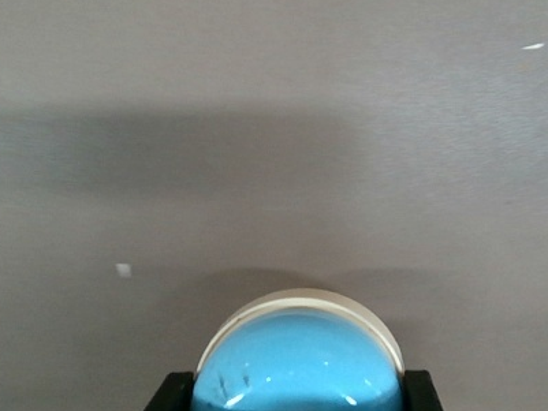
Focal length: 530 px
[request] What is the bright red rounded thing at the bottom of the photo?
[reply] It's blue, not red; a glossy rounded object.
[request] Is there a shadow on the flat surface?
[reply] Yes, there is.
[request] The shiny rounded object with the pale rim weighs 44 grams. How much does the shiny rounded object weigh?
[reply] 44 grams
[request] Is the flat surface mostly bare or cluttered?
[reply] Mostly bare.
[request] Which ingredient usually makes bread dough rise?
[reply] Yeast
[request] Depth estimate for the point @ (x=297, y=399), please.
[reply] About 0.127 m from the camera.
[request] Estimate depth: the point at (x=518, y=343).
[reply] Estimated at 0.190 m.
